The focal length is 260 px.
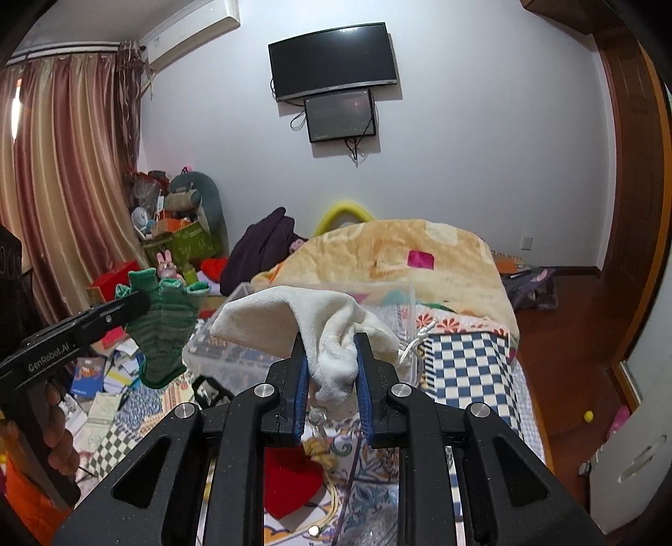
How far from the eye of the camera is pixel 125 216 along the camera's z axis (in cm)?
143.2

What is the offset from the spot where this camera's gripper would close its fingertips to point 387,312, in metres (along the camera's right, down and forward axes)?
(0.080, 0.010, 0.219)

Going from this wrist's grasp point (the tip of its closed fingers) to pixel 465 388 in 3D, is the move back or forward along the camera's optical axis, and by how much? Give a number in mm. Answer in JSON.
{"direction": "forward", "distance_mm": 119}

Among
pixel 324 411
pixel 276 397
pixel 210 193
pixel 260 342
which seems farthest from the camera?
pixel 210 193

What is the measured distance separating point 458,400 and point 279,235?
913 mm

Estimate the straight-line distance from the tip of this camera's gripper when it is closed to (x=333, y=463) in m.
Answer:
0.152

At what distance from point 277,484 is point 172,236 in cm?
165.7

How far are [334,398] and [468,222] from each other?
169.4 cm

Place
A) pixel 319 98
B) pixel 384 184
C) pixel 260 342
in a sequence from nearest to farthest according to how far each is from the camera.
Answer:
pixel 260 342 → pixel 319 98 → pixel 384 184

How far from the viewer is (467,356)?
287 millimetres

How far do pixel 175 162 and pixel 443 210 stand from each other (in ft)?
6.682

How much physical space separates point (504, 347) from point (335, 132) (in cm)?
141.4

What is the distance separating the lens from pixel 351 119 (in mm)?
1277

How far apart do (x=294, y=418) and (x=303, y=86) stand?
5.442ft

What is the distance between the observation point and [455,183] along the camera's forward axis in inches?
54.45

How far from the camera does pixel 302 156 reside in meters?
1.518

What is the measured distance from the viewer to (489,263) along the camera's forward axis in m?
0.721

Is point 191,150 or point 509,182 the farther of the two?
point 191,150

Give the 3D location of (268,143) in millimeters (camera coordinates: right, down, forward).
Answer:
(-392, -886, 1511)

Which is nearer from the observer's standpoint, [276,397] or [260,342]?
[276,397]

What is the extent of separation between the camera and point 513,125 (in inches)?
42.72

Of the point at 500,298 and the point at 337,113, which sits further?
the point at 337,113

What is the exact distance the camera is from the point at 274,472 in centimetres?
17.2

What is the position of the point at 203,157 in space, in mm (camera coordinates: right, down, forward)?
(-938, -908, 1632)

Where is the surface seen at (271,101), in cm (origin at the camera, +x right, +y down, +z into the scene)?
(-36.3, -114.3, 136.2)

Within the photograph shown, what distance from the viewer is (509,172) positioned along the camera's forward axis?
4.084ft

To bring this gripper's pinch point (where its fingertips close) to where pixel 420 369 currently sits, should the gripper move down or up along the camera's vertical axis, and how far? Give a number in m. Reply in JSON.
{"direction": "down", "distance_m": 0.074}
